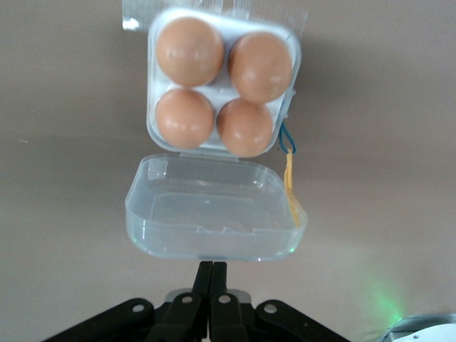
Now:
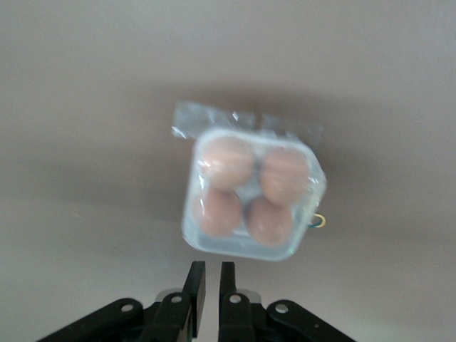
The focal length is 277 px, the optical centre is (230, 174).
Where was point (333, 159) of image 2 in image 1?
[319, 55]
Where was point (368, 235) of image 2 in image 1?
[357, 147]
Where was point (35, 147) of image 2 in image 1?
out of view
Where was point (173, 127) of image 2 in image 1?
[123, 18]
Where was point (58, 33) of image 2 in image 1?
out of view
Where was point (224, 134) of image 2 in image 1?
[182, 14]
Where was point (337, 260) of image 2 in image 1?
[323, 177]
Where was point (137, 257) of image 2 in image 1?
[104, 186]
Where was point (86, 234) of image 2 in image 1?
[41, 163]
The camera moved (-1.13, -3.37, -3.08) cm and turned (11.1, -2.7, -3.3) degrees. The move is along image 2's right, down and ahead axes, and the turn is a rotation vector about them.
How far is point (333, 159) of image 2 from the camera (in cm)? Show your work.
Same point in image 1: (319, 55)
Lens distortion: small
Corrected for the turn = (319, 55) rotated by (-11.1, 2.7, 3.3) degrees = (333, 118)
Parallax in y = 118 - 159 = -41 px
Pixels from centre = 118 - 174 = -56 px
Depth = (focal length * move down - pixels from centre * move ahead) / parallax = (277 * (-3.37) - (-56) * (-3.08)) / (-41) = (-933.49 - 172.48) / (-41) = -1105.97 / (-41) = 27.0 cm
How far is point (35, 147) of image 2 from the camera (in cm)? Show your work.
Same point in image 1: out of view, so can't triangulate
Depth by eye: about 24.4 cm
